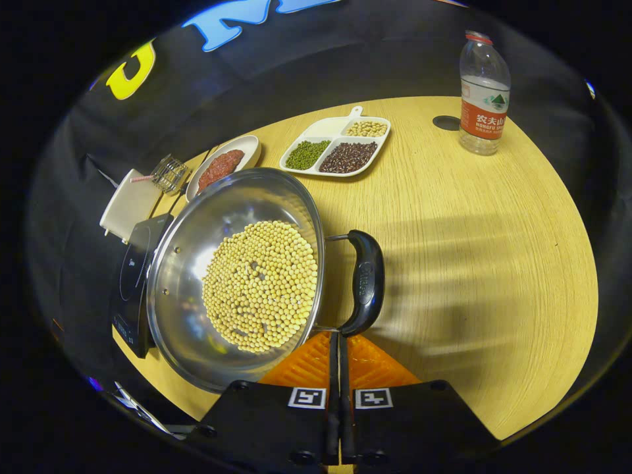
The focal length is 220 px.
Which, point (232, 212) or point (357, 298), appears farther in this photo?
point (232, 212)

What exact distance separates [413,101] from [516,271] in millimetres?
404

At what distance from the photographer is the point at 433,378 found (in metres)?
0.118

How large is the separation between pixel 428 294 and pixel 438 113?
34.9 cm

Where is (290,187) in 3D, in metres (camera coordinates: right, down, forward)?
(-0.026, -0.056, 0.203)

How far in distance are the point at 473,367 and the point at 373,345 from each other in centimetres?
10.9

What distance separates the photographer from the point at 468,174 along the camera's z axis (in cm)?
19.5

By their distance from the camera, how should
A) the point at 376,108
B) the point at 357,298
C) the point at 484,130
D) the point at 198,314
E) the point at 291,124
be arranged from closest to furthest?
the point at 357,298 → the point at 484,130 → the point at 198,314 → the point at 376,108 → the point at 291,124

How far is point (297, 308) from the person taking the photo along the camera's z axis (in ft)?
0.633

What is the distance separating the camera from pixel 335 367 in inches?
3.38

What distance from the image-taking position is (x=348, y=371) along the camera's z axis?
0.083m

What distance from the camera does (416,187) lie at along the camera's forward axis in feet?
0.710

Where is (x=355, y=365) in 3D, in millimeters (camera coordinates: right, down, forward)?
(18, 75, 88)

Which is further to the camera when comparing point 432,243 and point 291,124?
point 291,124

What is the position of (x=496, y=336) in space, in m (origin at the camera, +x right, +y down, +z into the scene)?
(0.151, 0.097, 0.111)

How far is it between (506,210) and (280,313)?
27.2 centimetres

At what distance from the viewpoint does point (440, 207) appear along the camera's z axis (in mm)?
193

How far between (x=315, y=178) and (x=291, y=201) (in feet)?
0.306

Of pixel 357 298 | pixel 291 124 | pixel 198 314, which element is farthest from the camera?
pixel 291 124

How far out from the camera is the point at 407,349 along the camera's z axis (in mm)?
143

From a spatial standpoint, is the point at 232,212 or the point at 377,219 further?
the point at 232,212

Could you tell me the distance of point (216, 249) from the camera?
282mm

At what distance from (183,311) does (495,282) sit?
1.226 ft
